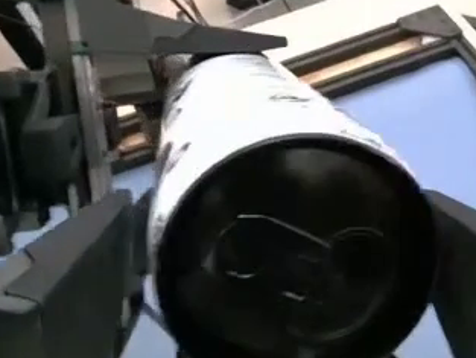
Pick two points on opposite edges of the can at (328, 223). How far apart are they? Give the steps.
Physical span ≈ 5.4 cm
Edges: (148, 223), (432, 223)
Span in the image = 432 - 148 = 284 px
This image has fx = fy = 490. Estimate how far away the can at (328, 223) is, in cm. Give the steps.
Distance from the camera = focal length × physical span / span in the image = 490 × 5.4 / 284 = 9.3 cm
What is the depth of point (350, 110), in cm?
59.3
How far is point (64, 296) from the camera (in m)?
0.067
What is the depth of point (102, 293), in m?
0.083
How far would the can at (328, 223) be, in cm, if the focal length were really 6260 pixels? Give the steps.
Distance from the camera = focal length × physical span / span in the image = 6260 × 5.4 / 284 = 119.0 cm
